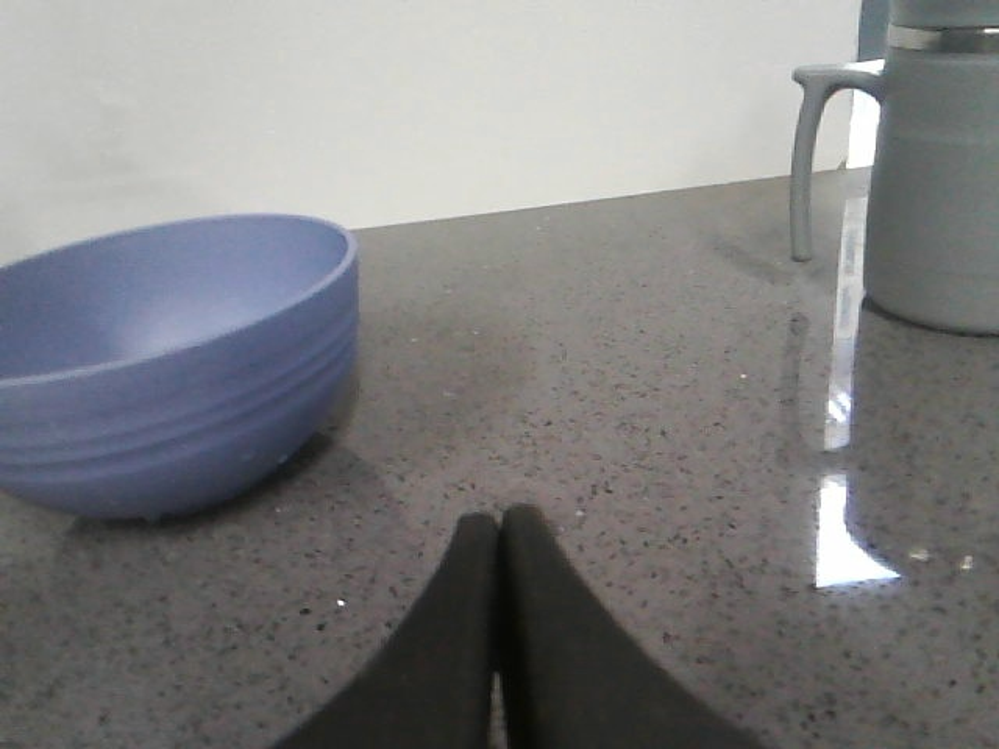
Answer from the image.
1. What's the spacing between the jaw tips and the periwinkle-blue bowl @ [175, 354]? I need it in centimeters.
12.5 centimeters.
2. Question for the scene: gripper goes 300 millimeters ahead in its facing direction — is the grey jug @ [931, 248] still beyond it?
No.
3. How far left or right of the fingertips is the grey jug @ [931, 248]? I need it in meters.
Right 0.176 meters.
